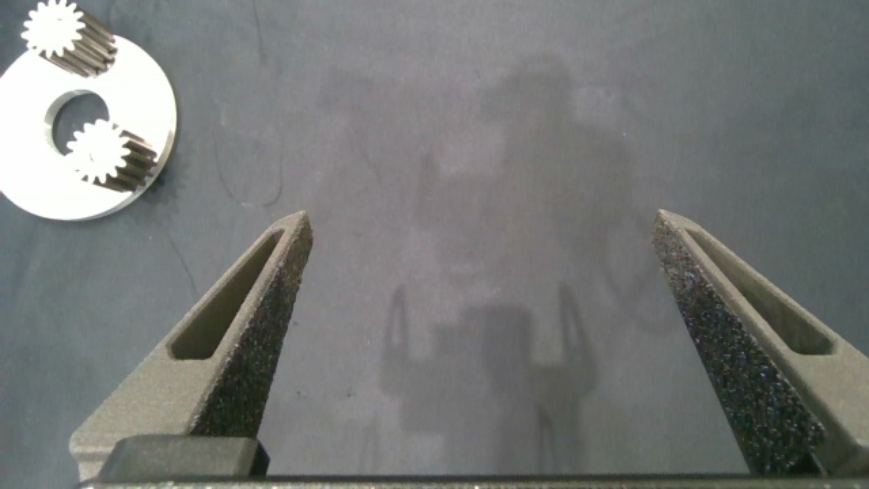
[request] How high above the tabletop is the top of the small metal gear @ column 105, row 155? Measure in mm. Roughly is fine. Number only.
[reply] 39
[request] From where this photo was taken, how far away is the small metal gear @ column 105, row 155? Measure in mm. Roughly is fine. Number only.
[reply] 277
